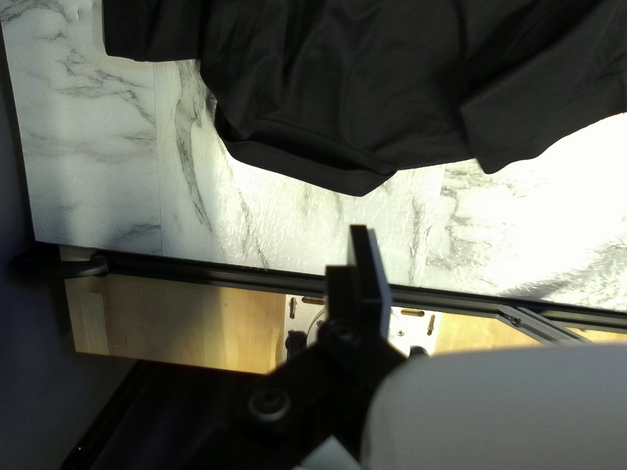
**Question:** Can you estimate how far point x=439, y=317 is from point x=418, y=38 in centimetres? Just the number.
**Answer:** 31.1

**Question:** Distance of point x=418, y=38 from the lens in centimetres? Just the number.
**Answer:** 43.3

**Question:** How far off is point x=591, y=179 from whoever took this picture in centimetres? Just the number.
**Answer:** 48.2

**Question:** How far from the camera would you say point x=202, y=229 is in centimetres? Just the number.
**Answer:** 54.5

**Question:** For point x=561, y=162 and point x=439, y=317, which is farther from the camera?
**Answer:** point x=439, y=317

**Question:** how far point x=490, y=35 from point x=202, y=229
Answer in centimetres. Just the number.
**Answer:** 35.6

**Question:** Depth reading at point x=185, y=57 in centimetres? Just the number.
**Answer:** 46.6

**Question:** Tell me how far into the scene point x=490, y=35 sits, measured from the camera. Answer in centimetres. Just the number.
**Answer:** 43.1

